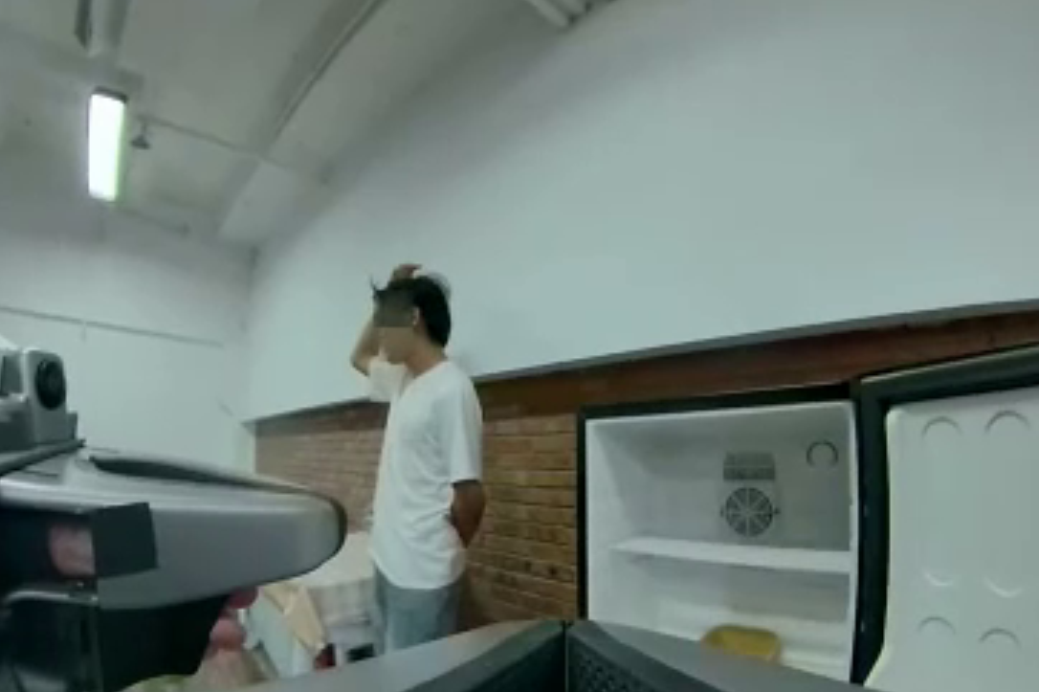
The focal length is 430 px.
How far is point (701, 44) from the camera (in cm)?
105.1
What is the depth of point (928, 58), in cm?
70.7
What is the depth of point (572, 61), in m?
1.324
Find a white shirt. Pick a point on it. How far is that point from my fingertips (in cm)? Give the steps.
Where the fingertips would meet: at (555, 605), depth ~ 10.7 cm
White shirt: at (434, 420), depth ~ 116.1 cm
Forward = object depth - fingertip depth = 116.1 - 10.7 = 105.4 cm
Right of the fingertips ~ -40.0 cm
Down from the fingertips ~ 0.0 cm
Straight-line distance = sqrt(forward**2 + right**2 + down**2) = sqrt(105.4**2 + (-40.0)**2 + 0.0**2) = 112.7 cm
